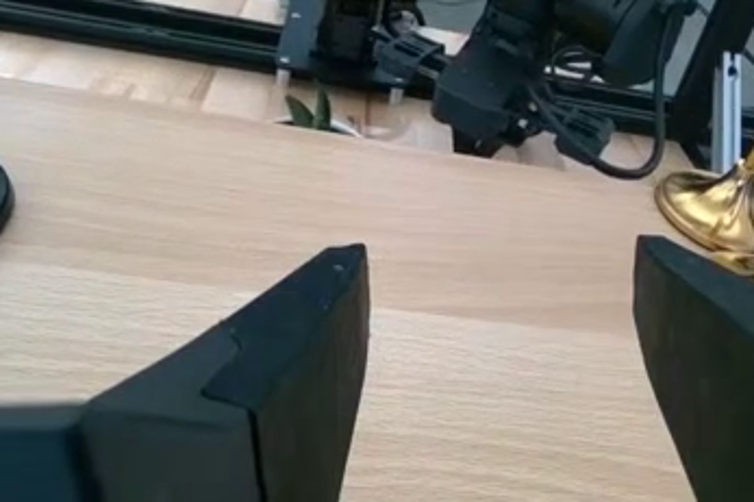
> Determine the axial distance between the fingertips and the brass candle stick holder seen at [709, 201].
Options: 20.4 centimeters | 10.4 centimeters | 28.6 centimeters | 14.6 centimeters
20.4 centimeters
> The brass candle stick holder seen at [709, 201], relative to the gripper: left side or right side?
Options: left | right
right
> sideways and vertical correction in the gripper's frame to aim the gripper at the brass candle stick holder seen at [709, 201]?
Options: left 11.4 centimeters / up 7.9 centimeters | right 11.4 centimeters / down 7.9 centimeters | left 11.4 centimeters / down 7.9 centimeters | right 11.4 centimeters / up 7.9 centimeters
right 11.4 centimeters / down 7.9 centimeters
